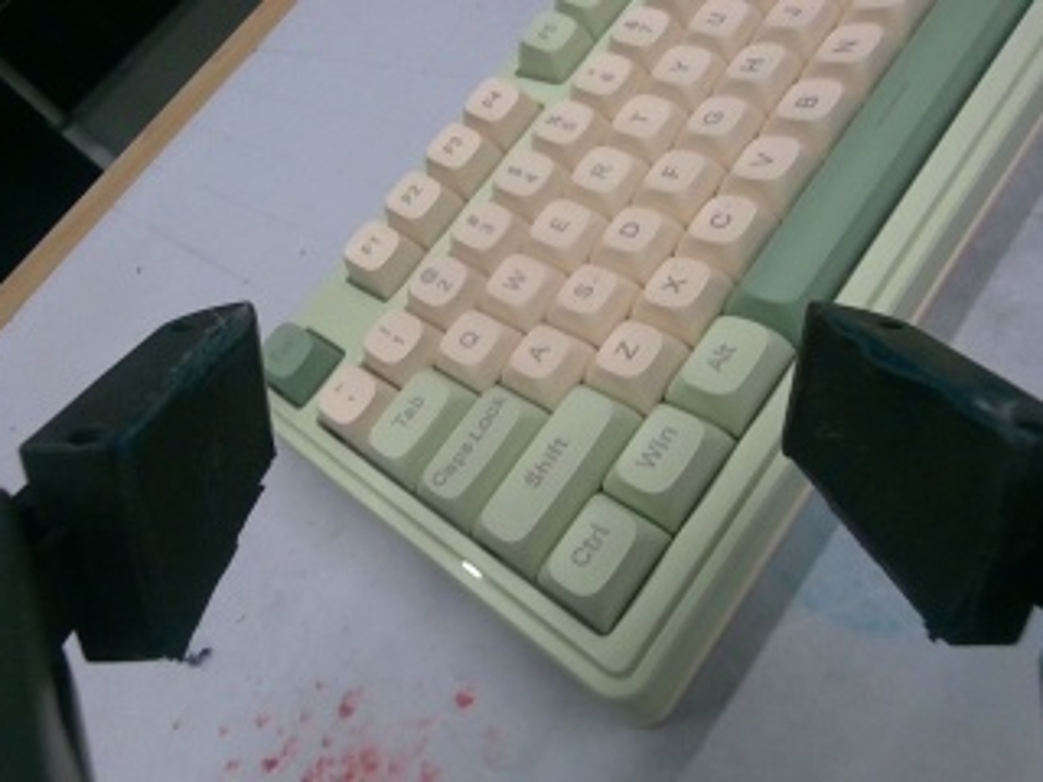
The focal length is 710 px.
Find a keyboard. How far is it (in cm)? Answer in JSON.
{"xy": [718, 161], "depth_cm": 17.3}
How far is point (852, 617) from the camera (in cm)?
13.6
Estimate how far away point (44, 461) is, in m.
0.068
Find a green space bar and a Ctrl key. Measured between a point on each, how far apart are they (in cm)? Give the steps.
Green space bar: at (829, 226), depth ≈ 14.9 cm
Ctrl key: at (601, 562), depth ≈ 13.3 cm
Offset in the image plane ≈ 8.4 cm
Depth offset = 14.9 - 13.3 = 1.6 cm
Distance = √(offset in the image plane² + depth offset²) = √(8.4² + 1.6²) = 8.6 cm
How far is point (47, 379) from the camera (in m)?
0.317
